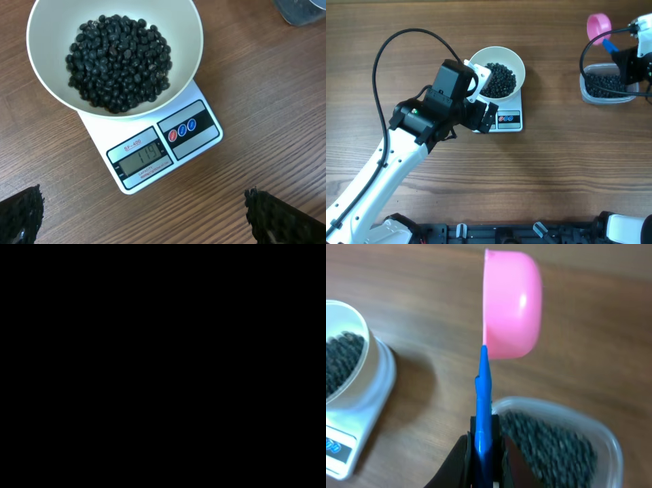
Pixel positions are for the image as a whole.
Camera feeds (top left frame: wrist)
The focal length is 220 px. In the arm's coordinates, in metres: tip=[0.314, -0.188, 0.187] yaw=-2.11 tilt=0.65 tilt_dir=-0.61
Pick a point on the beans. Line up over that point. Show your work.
Beans: pixel (120, 62)
Where the gripper would land: (141, 176)
Offset right in the picture ≈ -0.027 m
Offset up in the picture ≈ 0.131 m
Picture right, in the arm's axes = (cos(yaw), sin(yaw)) = (cos(-2.11), sin(-2.11)) = (-0.513, -0.858)
Picture up, in the arm's axes = (-sin(yaw), cos(yaw)) = (0.858, -0.513)
Move = offset right × picture right + offset up × picture up = -0.027 × (-0.513, -0.858) + 0.131 × (0.858, -0.513) = (0.126, -0.044) m
Target = tip + move = (0.314, -0.188) + (0.126, -0.044) = (0.440, -0.232) m
Length of the move = √(0.126² + (-0.044)²) = 0.133 m
Already lined up (within 0.02 m)? 0.133 ≥ 0.02, so no
